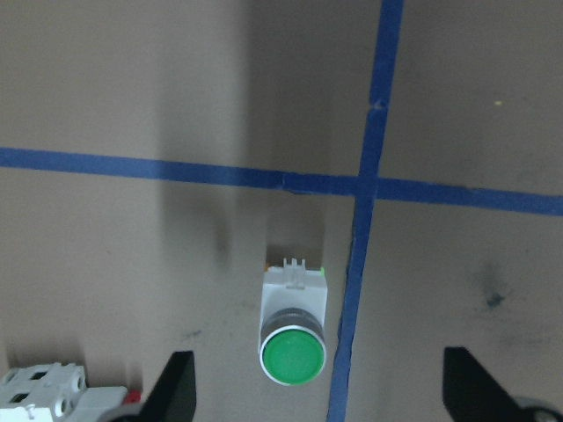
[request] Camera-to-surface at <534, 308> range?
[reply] 225 mm
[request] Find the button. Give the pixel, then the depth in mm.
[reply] <292, 338>, 159 mm
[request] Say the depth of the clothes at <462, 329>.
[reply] The camera can't see the clothes from here.
